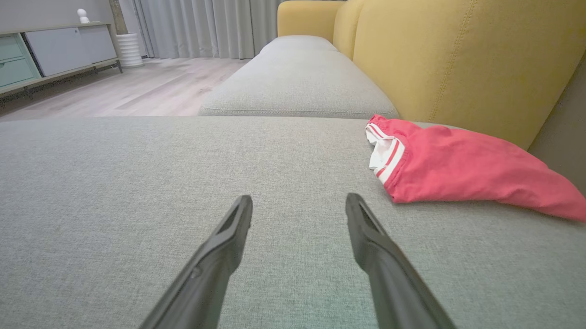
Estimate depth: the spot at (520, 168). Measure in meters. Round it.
0.25
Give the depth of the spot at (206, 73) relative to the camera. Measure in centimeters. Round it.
262
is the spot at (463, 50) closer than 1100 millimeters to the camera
Yes
